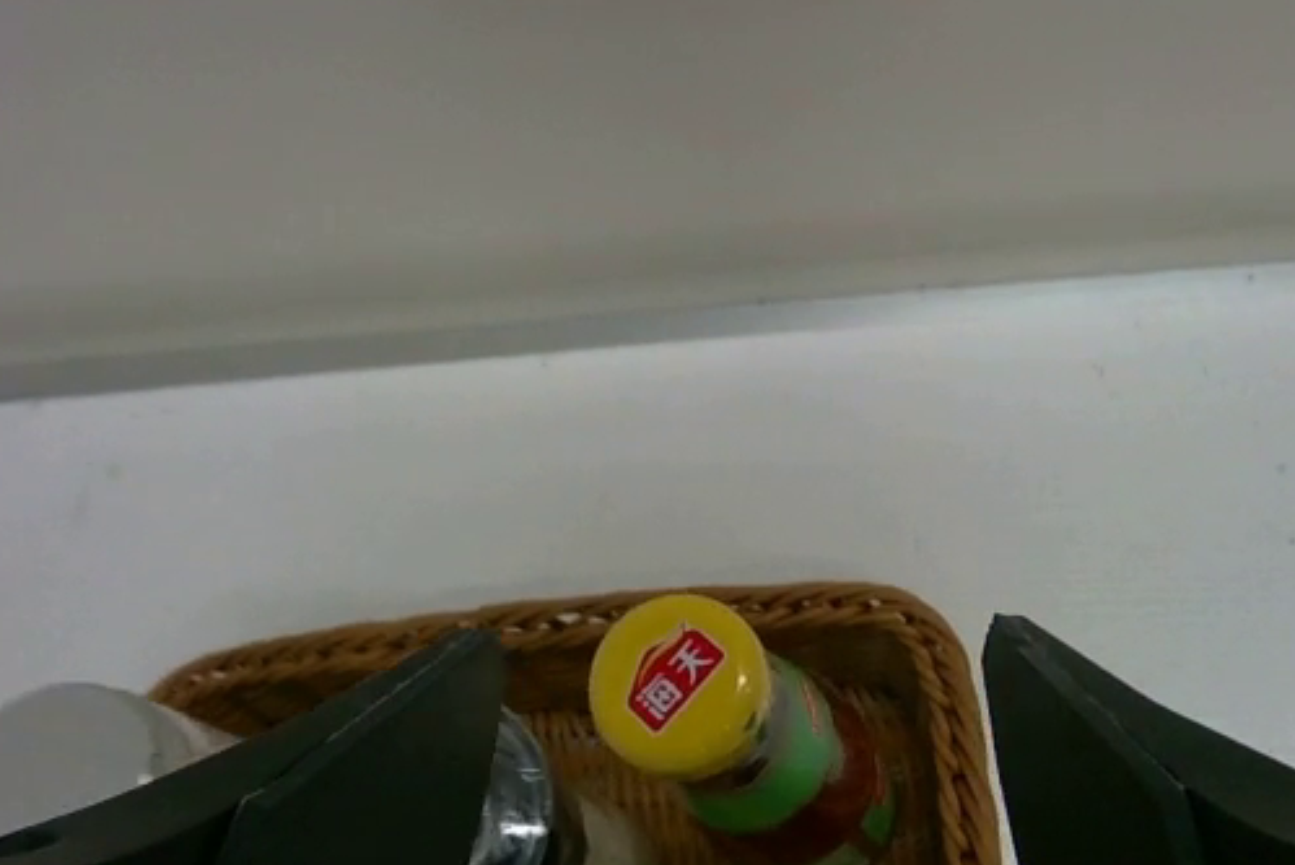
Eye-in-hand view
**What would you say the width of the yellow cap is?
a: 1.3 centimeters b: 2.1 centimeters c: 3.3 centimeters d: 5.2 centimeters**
c

